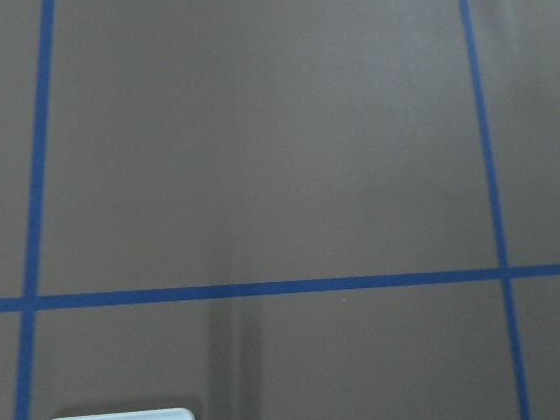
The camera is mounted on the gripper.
farthest of pixel (30,301) and pixel (533,154) ... pixel (533,154)
farther item, pixel (230,311) vs pixel (496,138) ... pixel (496,138)
camera range to pixel (354,400) ... 387 millimeters
farther from viewpoint pixel (76,321) vs pixel (175,84) ... pixel (175,84)
est. distance pixel (230,311) to pixel (76,321) ... 116 millimeters
